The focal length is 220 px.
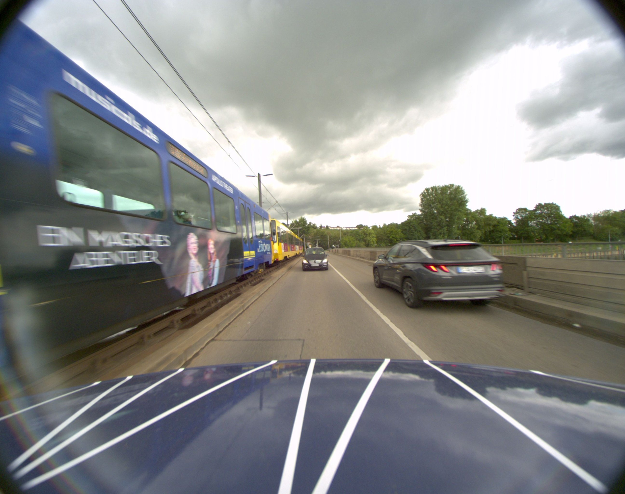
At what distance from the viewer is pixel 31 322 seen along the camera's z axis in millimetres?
1855

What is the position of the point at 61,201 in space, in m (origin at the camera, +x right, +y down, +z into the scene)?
(-2.42, -0.47, 2.11)

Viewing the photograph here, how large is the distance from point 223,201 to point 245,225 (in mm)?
1126

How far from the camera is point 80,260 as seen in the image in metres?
2.25

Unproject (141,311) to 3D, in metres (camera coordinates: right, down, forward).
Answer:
(-2.40, 0.86, 3.06)

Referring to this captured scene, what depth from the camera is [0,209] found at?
1.72 metres

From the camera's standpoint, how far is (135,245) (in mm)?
2998

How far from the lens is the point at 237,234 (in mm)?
7035

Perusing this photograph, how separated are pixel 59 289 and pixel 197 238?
8.57ft

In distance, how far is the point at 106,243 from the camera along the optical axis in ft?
8.61

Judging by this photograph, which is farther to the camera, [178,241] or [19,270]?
[178,241]

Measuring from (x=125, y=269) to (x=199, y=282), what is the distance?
1886 millimetres

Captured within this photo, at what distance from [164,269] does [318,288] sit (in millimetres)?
6009

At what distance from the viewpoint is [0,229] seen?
1.70 metres

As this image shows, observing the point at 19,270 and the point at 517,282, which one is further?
the point at 517,282

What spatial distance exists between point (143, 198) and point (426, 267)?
7578 millimetres

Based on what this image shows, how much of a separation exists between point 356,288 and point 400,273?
9.93ft

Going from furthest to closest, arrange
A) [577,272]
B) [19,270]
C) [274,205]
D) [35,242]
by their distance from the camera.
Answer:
1. [274,205]
2. [577,272]
3. [35,242]
4. [19,270]

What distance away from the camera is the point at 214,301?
629cm

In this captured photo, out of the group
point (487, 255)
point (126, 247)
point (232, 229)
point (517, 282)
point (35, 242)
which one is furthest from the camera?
point (232, 229)

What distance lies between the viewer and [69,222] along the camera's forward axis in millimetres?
2146

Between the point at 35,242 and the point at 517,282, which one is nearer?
the point at 35,242

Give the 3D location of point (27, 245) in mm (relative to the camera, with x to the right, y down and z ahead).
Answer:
(-2439, -36, 1873)
